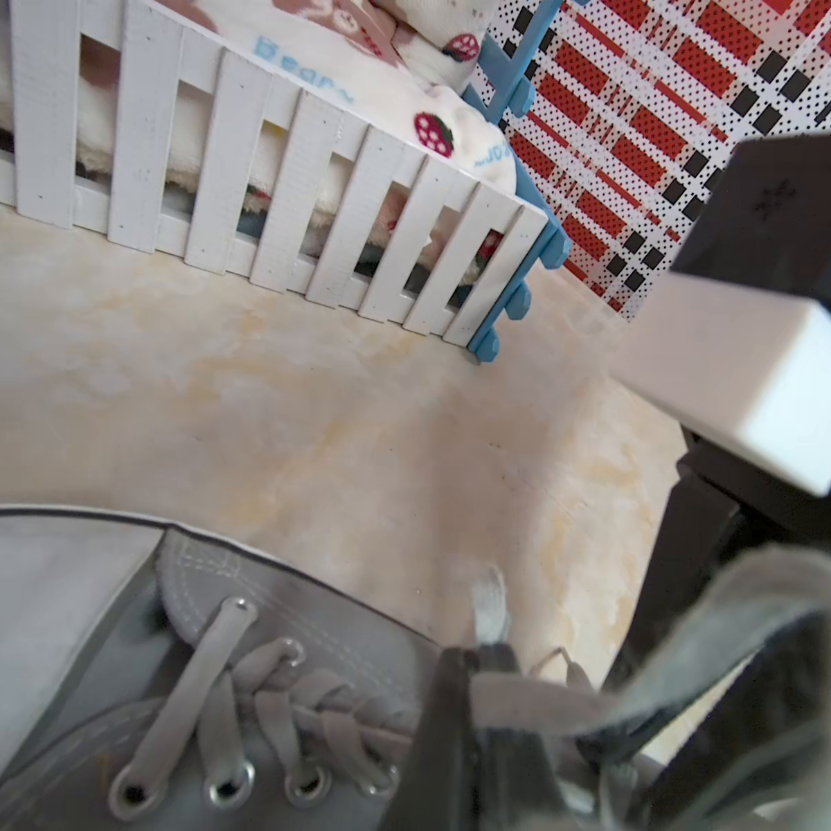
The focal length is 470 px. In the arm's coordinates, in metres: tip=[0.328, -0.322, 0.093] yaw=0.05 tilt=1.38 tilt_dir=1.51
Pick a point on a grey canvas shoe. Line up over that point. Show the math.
Grey canvas shoe: pixel (60, 667)
Spot straight below the gripper: (340, 786)
Gap right in the image: about -0.076 m
Gap up in the image: about 0.004 m
Image right, in the arm's axes = (cos(yaw), sin(yaw)) = (cos(0.05), sin(0.05)) = (0.999, 0.050)
Image up, in the arm's axes = (-sin(yaw), cos(yaw)) = (-0.050, 0.999)
Move = gap right * image right + gap up * image up = -0.076 * (0.999, 0.050) + 0.004 * (-0.050, 0.999) = (-0.076, 0.000) m
Target = tip + move = (0.328, -0.322) + (-0.076, 0.000) = (0.252, -0.322) m
Length of the move = sqrt((-0.076)^2 + 0.000^2) = 0.076 m
Already lined up (within 0.02 m)? 0.076 >= 0.02, so no
